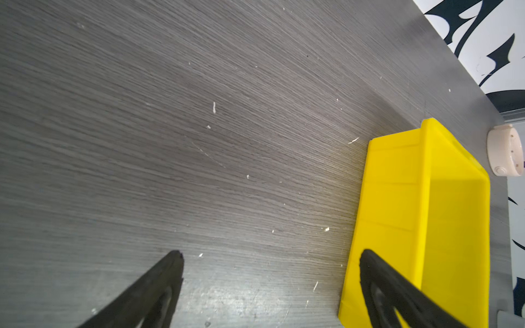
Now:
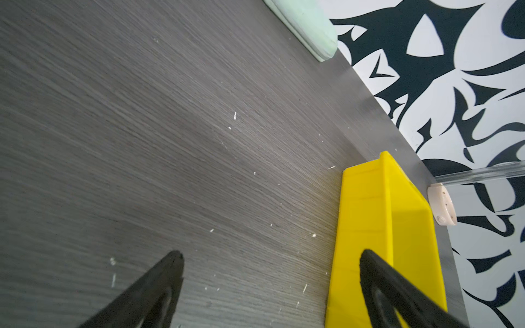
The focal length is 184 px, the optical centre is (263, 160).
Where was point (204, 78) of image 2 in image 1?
[164, 64]
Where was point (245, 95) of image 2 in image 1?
[225, 72]
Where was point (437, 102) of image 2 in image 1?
out of view
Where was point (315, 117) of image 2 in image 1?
[330, 75]
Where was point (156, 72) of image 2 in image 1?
[95, 76]
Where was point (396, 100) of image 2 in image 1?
[461, 14]
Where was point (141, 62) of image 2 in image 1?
[70, 67]
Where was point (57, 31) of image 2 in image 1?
out of view
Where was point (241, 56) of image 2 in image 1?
[215, 11]
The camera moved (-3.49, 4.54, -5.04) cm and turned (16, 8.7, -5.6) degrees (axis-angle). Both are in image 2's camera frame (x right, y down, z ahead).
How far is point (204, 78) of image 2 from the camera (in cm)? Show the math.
Same point in image 1: (164, 64)
Lens distortion: small, but non-square pixels can throw off triangulation
Depth: about 20.5 cm
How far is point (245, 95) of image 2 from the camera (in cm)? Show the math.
Same point in image 1: (225, 72)
Lens distortion: small, but non-square pixels can throw off triangulation
Depth: about 23.5 cm
